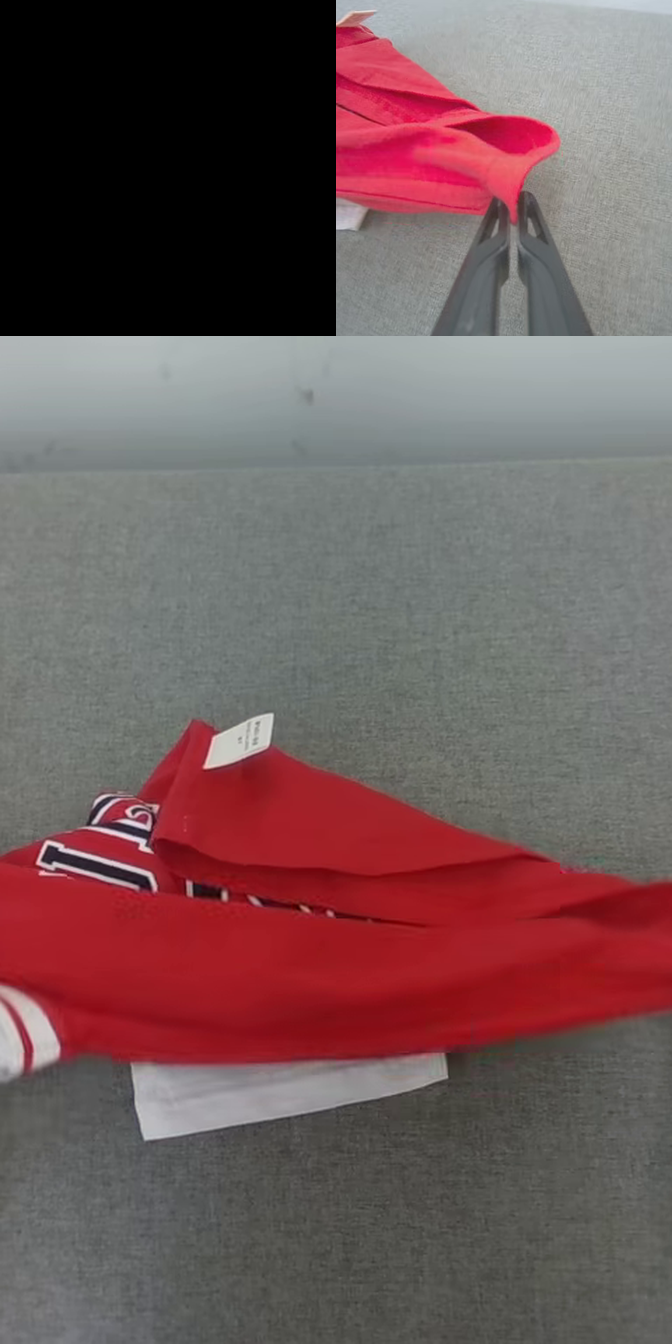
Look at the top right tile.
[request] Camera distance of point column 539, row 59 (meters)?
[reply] 0.250
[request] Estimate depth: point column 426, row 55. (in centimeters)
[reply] 27.3
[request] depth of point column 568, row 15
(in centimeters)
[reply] 29.6
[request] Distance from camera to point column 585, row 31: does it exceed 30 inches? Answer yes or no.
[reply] No.
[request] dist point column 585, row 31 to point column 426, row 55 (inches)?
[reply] 6.0
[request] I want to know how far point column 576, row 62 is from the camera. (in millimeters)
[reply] 241
